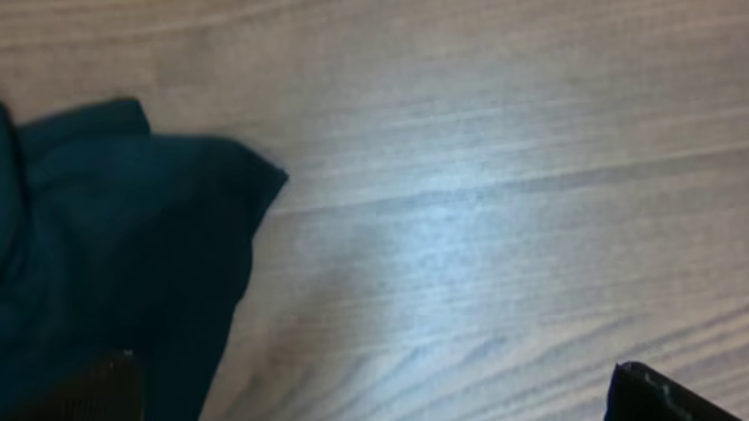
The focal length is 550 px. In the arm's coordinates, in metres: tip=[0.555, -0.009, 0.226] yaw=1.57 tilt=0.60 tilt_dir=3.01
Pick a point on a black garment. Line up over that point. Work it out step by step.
Black garment: at (46, 237)
Going straight down, the gripper lands at: (337, 298)
Gap right in the image: about -0.161 m
Gap up in the image: about 0.032 m
Image right, in the arm's axes = (cos(yaw), sin(yaw)) = (cos(1.57), sin(1.57)) = (0.001, 1.000)
Image up, in the arm's axes = (-sin(yaw), cos(yaw)) = (-1.000, 0.001)
Move = gap right * image right + gap up * image up = -0.161 * (0.001, 1.000) + 0.032 * (-1.000, 0.001) = (-0.032, -0.161) m
Target = tip + move = (0.555, -0.009) + (-0.032, -0.161) = (0.523, -0.170) m
Length of the move = sqrt((-0.032)^2 + (-0.161)^2) = 0.164 m
Lined up before the move (within 0.02 m)? 0.164 >= 0.02, so no
